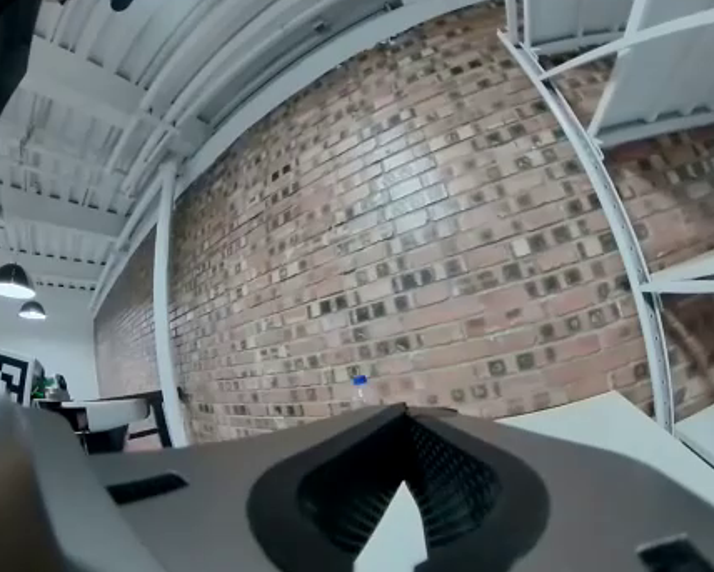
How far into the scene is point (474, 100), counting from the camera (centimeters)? 67.6 cm.
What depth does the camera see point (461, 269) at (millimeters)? 678 mm.
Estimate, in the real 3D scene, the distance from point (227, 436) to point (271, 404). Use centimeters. 49.5 cm.
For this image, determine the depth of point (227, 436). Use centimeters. 124.2 cm.
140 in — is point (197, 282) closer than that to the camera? Yes.
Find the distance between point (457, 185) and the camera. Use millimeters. 695 mm.
